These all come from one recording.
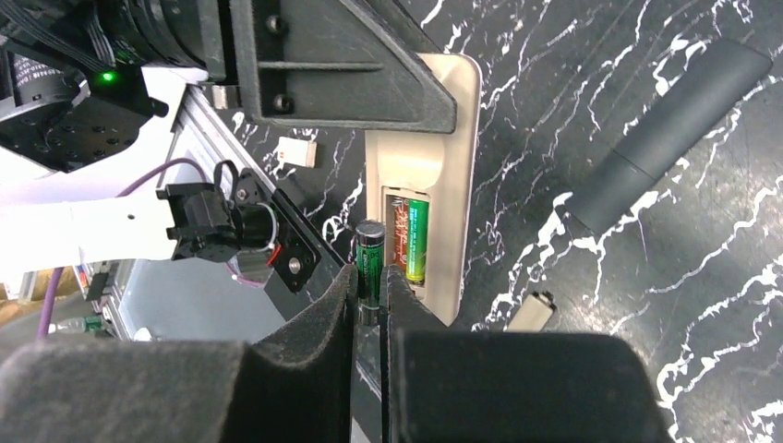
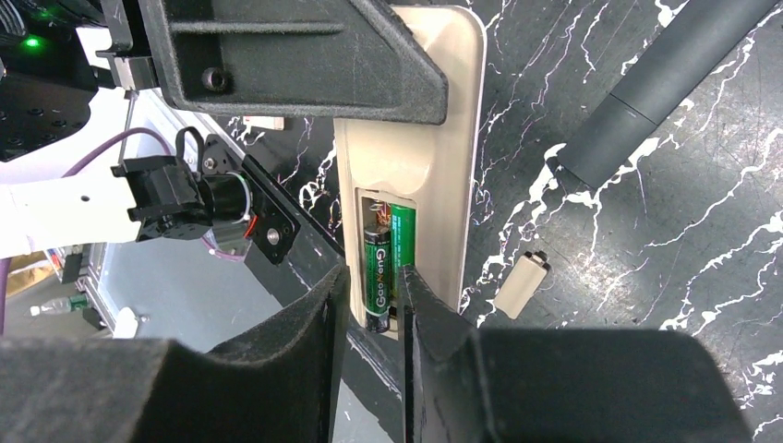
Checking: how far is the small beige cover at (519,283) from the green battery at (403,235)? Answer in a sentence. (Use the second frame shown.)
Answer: The Euclidean distance from the small beige cover at (519,283) to the green battery at (403,235) measures 222 mm.
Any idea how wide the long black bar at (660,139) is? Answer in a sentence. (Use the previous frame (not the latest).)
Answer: Measured across, the long black bar at (660,139) comes to 39 mm.
